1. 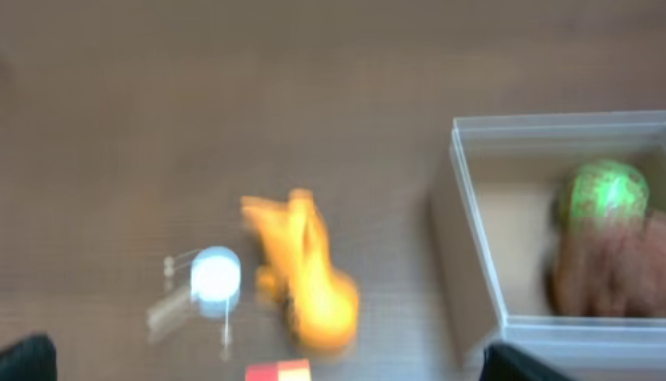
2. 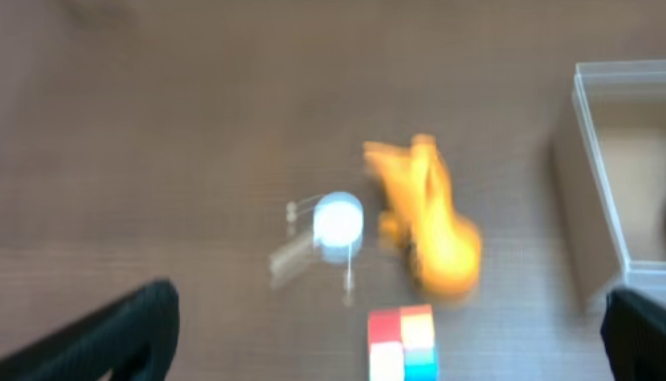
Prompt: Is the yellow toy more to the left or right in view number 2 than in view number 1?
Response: right

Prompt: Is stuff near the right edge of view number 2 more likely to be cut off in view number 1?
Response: no

